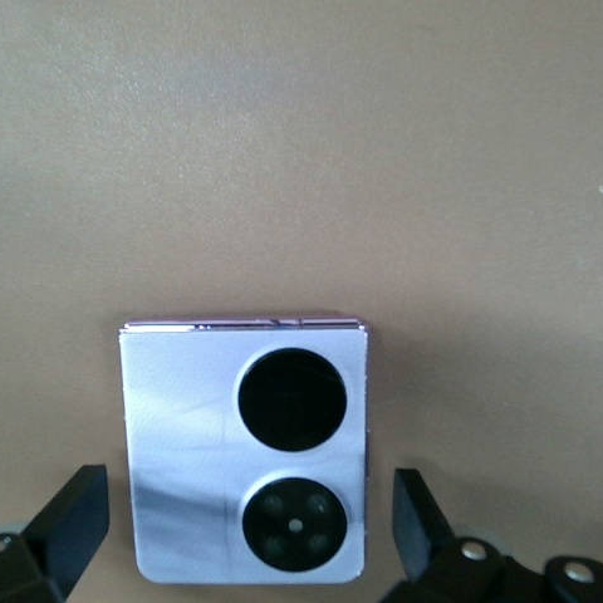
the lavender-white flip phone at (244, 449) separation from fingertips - 1.9 centimetres.
